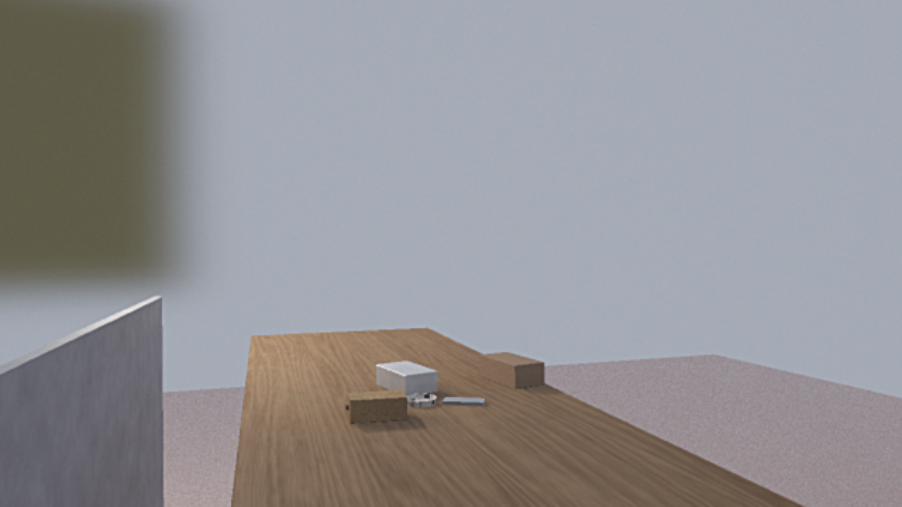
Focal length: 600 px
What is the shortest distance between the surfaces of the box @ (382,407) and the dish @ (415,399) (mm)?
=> 27
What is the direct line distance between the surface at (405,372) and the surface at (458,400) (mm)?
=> 120
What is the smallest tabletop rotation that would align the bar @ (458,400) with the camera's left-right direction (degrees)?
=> 9
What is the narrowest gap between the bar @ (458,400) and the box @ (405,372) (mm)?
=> 56
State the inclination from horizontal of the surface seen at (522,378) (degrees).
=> 90
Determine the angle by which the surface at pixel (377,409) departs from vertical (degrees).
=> 0
